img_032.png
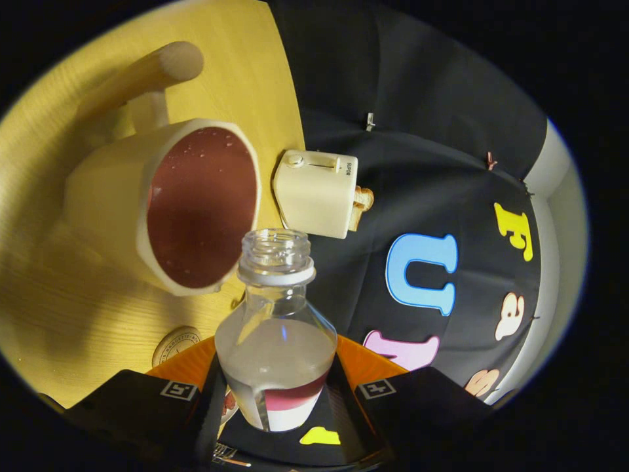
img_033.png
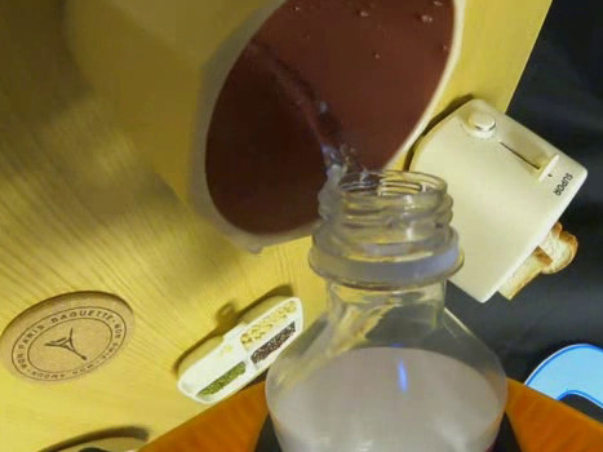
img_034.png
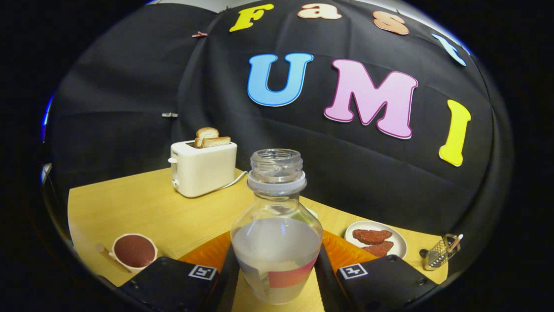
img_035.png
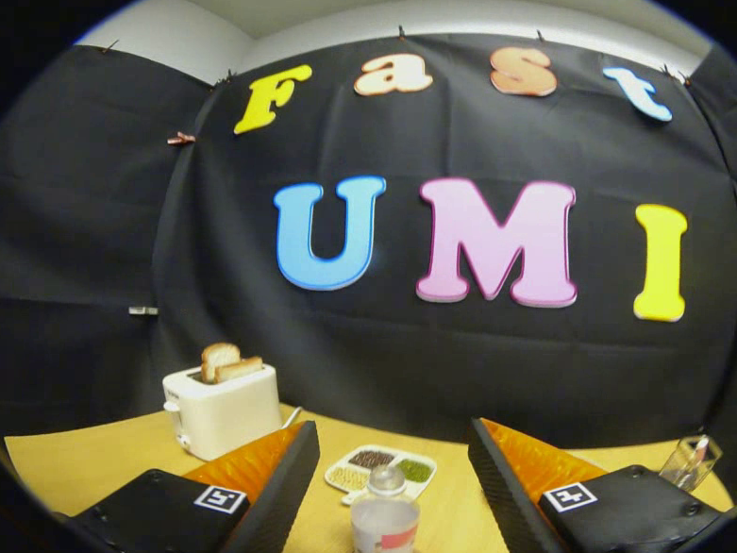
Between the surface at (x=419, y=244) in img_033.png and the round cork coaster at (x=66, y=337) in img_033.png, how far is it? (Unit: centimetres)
Straight line: 23.9 centimetres.

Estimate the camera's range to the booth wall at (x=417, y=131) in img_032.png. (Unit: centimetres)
Looks like 84.4 centimetres.

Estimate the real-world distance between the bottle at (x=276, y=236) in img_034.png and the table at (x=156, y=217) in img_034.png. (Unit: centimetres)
39.2 centimetres

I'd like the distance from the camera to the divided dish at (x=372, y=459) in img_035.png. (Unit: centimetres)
It's about 44.2 centimetres away.

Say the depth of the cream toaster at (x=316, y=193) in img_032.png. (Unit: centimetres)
I'd estimate 38.6 centimetres.

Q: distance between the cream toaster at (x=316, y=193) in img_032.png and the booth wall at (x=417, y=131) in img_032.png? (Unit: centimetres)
My estimate is 85.3 centimetres.

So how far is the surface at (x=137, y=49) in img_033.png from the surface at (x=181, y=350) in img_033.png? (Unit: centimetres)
I'd say 34.7 centimetres.

